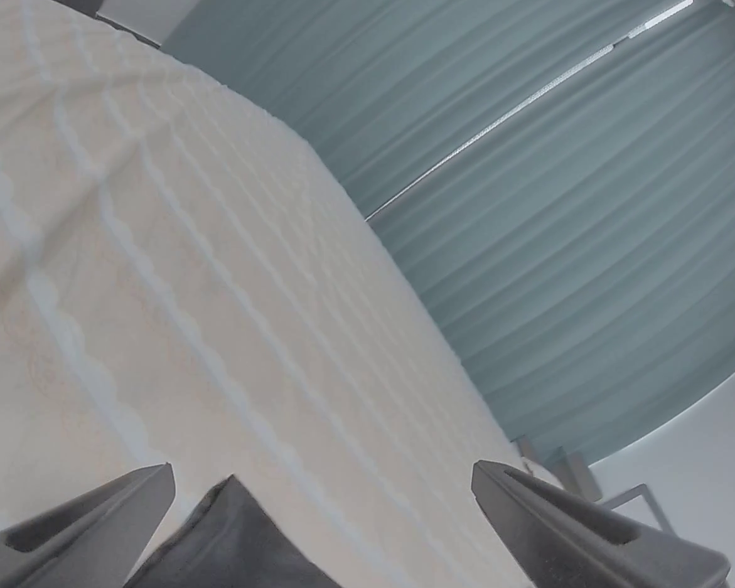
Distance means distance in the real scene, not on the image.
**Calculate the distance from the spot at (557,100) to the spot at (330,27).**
105 centimetres or so.

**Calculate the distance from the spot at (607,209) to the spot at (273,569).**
162 centimetres or so.

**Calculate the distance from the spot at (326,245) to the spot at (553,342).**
126 centimetres or so.

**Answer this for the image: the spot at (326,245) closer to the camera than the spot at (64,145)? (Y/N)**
N

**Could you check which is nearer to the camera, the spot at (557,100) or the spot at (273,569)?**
The nearer one is the spot at (273,569).

